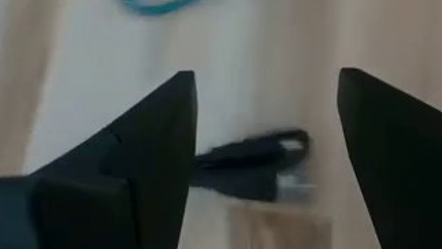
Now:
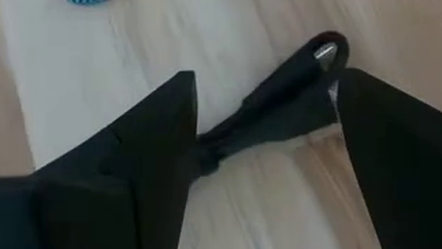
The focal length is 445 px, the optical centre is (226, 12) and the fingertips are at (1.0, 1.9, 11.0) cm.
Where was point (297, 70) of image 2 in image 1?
[259, 150]
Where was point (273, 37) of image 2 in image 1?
[259, 106]
